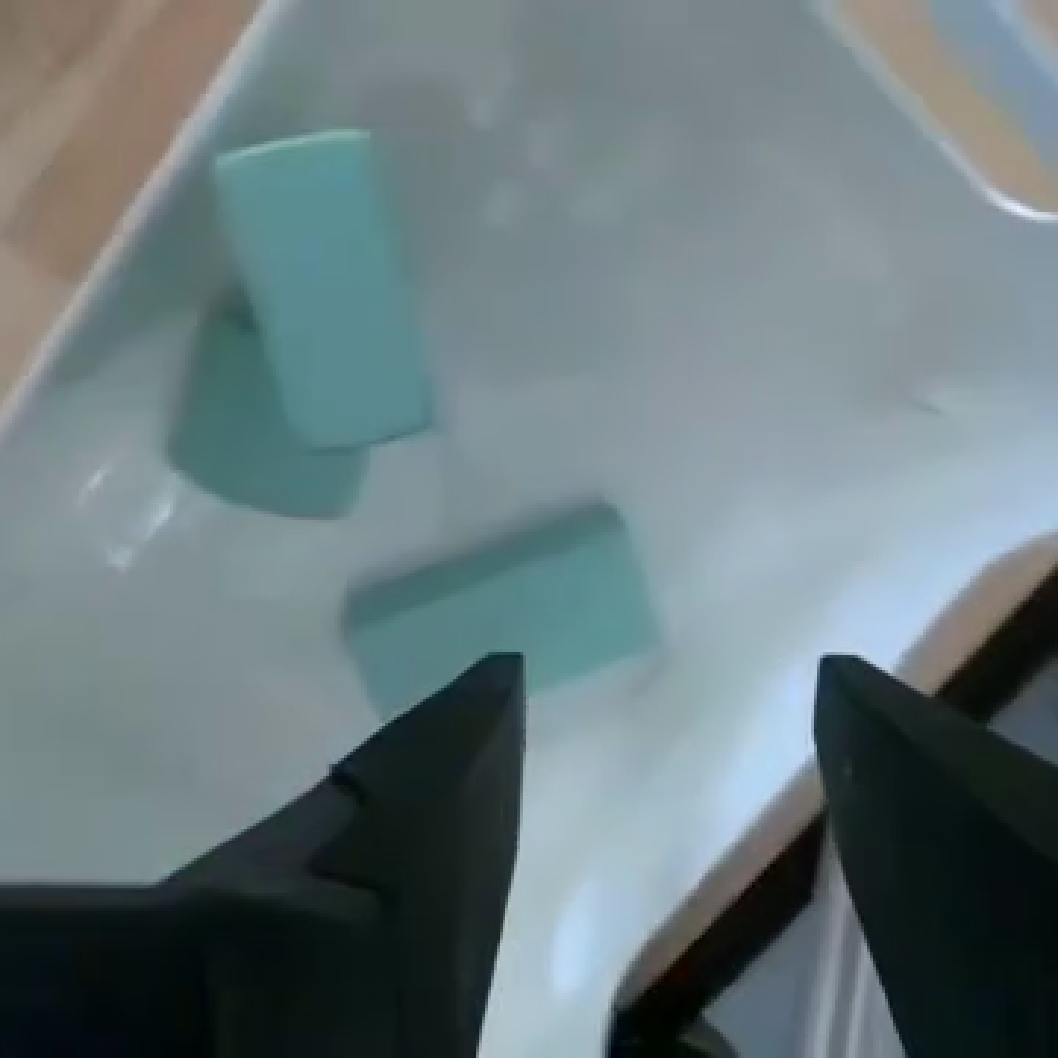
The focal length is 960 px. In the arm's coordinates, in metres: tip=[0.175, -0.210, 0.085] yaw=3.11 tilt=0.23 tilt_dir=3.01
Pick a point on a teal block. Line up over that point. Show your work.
Teal block: pixel (539, 598)
Where the gripper would land: (541, 460)
Error right in the picture ≈ -0.002 m
Error up in the picture ≈ -0.029 m
Picture right, in the arm's axes = (cos(yaw), sin(yaw)) = (cos(3.11), sin(3.11)) = (-1.000, 0.032)
Picture up, in the arm's axes = (-sin(yaw), cos(yaw)) = (-0.032, -1.000)
Move = error right · picture right + error up · picture up = -0.002 · (-1.000, 0.032) + (-0.029) · (-0.032, -1.000) = (0.003, 0.029) m
Target = tip + move = (0.175, -0.210) + (0.003, 0.029) = (0.178, -0.181) m
Length of the move = √(0.003² + 0.029²) = 0.029 m
Lined up to begin with (within 0.02 m)? 0.029 ≥ 0.02, so no
